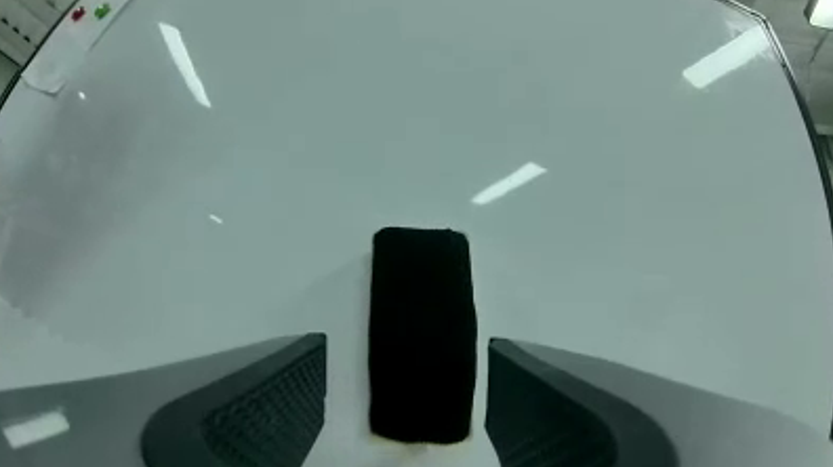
Operator: Is the eraser's width bigger than 20 mm?
Robot: yes
Operator: Report the depth value at the eraser. (Unit: mm)
Robot: 157 mm
